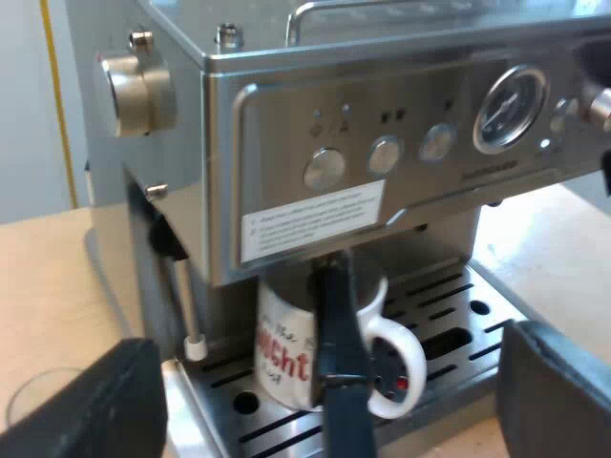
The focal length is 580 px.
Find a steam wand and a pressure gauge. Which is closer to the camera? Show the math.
Steam wand: pixel (186, 296), depth ~ 36.2 cm
Pressure gauge: pixel (512, 107), depth ~ 27.8 cm
Depths: 27.8 < 36.2
Closer to the camera: pressure gauge
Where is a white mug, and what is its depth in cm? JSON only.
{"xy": [286, 348], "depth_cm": 36.1}
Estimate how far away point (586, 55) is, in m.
0.281
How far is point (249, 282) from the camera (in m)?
0.405
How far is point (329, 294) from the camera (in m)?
0.284
